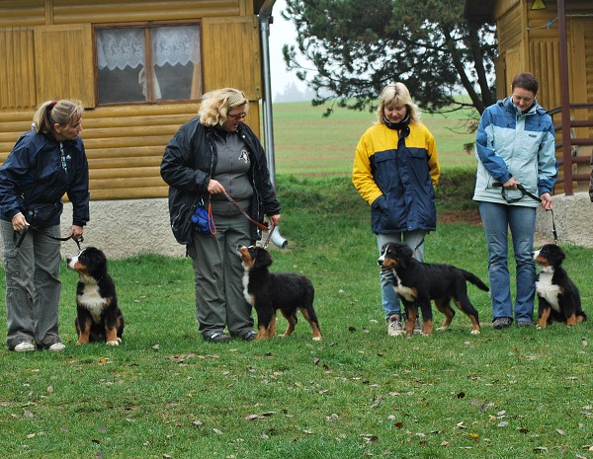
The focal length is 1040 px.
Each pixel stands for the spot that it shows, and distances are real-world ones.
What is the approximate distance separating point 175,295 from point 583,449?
7.94 m

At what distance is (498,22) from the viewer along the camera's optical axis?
20.1 meters

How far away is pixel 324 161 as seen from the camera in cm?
4016

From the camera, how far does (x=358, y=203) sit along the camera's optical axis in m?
22.5

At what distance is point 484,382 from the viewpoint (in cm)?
717

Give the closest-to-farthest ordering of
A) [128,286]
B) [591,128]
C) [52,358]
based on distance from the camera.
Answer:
[52,358], [128,286], [591,128]

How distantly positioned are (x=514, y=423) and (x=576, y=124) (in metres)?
10.6

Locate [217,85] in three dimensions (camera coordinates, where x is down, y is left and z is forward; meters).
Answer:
(-2.19, 1.19, 15.71)

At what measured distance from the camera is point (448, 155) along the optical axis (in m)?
41.5

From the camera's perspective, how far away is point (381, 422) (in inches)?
247

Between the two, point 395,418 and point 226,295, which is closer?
point 395,418

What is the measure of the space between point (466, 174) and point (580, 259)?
11.3 m

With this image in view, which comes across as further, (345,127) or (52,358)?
(345,127)

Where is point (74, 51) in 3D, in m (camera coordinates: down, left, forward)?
(-2.70, 3.37, 15.73)

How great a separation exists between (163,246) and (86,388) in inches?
346

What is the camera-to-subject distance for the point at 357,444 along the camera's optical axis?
5.81 meters

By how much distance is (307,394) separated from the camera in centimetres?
693

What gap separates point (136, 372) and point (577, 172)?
10704 mm

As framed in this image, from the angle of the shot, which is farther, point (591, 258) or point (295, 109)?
point (295, 109)

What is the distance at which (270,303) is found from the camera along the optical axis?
8.83 m

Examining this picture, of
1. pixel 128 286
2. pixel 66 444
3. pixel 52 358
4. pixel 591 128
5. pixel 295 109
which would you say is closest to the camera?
pixel 66 444

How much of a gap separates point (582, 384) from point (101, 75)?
1069 centimetres

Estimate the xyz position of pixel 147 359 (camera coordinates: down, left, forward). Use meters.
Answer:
(1.03, 1.17, 8.16)
